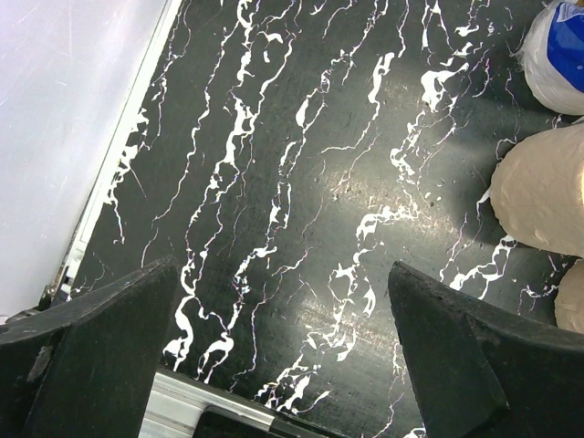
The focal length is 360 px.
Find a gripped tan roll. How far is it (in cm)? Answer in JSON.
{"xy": [536, 187], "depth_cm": 28.4}
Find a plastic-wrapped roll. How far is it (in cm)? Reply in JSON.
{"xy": [550, 54], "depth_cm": 28.9}
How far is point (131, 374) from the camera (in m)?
0.107
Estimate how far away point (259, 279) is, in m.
0.351
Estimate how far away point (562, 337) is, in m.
0.072
